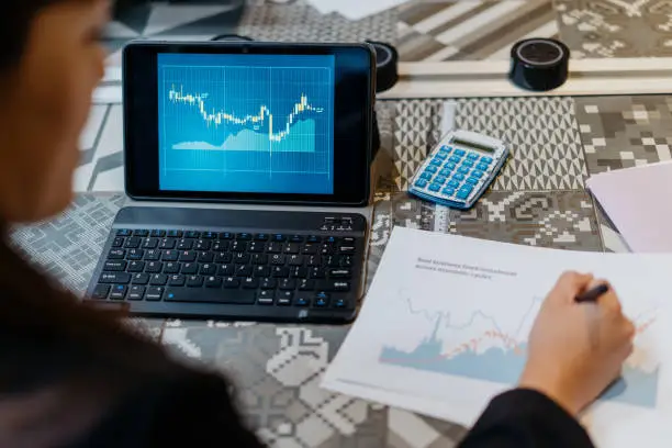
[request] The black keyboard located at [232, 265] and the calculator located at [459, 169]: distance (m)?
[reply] 0.259 m
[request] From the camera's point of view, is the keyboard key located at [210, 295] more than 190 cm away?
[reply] nope
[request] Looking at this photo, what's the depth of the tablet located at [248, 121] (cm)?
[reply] 126.9 cm
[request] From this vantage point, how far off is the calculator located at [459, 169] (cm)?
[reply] 131.3 cm
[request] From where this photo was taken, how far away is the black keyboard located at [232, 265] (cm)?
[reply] 121.1 cm
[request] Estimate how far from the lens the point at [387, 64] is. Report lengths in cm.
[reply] 142.8 cm
